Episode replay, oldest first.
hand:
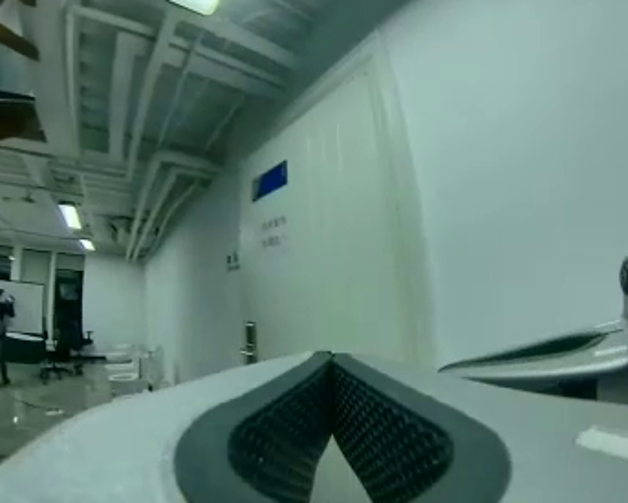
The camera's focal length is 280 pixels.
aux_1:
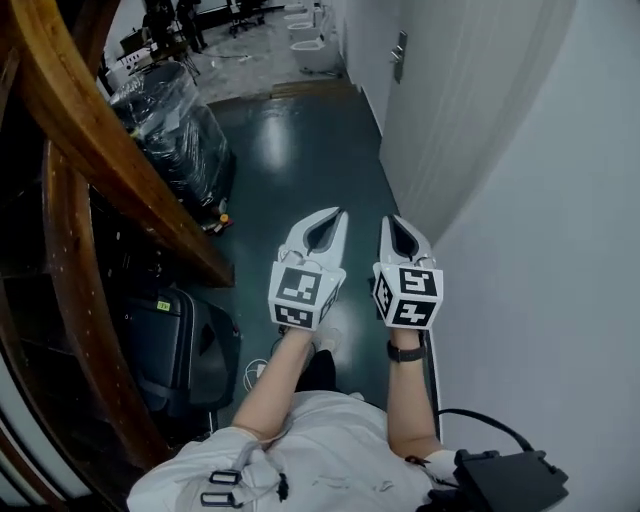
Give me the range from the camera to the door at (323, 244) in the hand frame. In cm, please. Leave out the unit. 93.1
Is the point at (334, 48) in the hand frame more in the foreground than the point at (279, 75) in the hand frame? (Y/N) Y
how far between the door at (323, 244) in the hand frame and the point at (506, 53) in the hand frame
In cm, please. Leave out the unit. 76.3
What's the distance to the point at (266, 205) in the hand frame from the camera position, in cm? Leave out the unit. 122.1
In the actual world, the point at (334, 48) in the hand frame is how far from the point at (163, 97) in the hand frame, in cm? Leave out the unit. 126.2
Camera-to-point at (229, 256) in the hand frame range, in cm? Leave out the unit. 168.6
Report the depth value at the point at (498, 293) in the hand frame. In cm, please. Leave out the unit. 51.1
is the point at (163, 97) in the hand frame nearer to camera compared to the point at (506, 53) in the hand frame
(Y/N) N
